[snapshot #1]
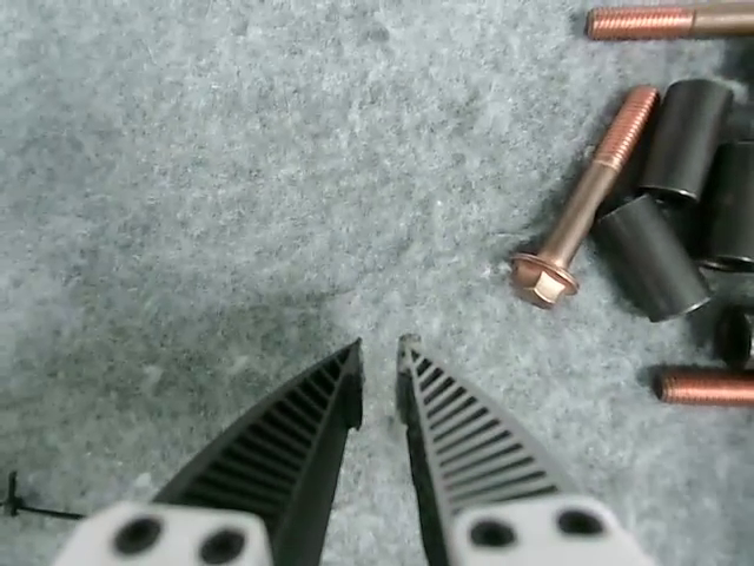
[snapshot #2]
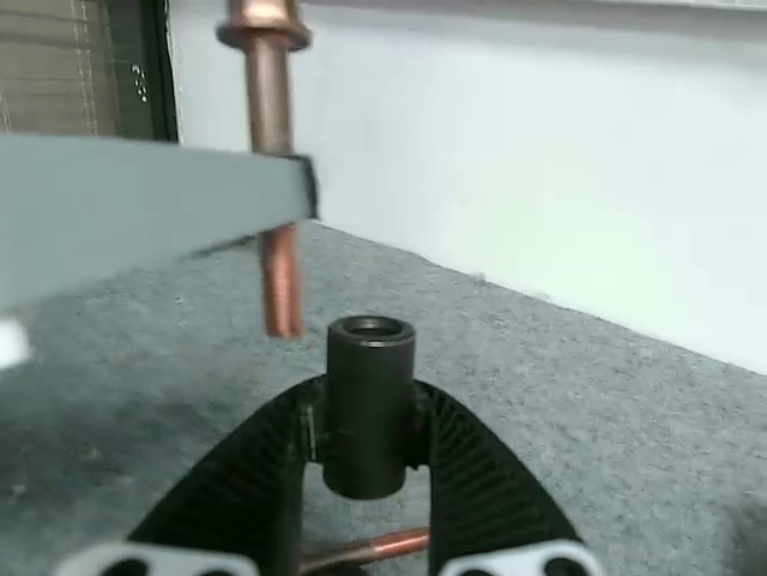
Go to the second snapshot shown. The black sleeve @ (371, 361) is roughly 2 cm across.
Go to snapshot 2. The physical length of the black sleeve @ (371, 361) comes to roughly 4 cm.
